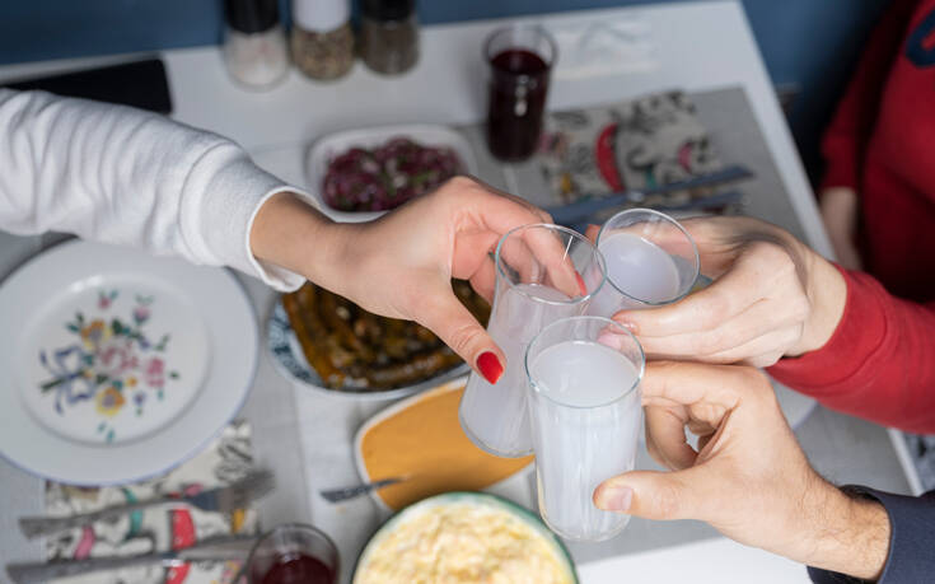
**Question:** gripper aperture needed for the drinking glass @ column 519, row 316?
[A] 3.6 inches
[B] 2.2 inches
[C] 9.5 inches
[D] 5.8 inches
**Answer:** [B] 2.2 inches

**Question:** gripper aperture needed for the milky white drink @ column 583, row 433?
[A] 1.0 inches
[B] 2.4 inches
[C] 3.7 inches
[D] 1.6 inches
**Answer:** [B] 2.4 inches

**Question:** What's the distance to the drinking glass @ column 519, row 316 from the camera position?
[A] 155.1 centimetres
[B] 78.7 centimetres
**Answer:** [B] 78.7 centimetres

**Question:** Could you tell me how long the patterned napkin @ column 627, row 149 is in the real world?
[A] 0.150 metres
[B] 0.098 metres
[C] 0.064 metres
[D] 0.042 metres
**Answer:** [A] 0.150 metres

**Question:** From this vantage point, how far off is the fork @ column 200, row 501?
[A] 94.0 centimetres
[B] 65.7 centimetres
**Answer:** [A] 94.0 centimetres

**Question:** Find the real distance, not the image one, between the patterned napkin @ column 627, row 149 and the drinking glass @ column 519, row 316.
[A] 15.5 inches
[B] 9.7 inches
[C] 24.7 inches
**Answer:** [A] 15.5 inches

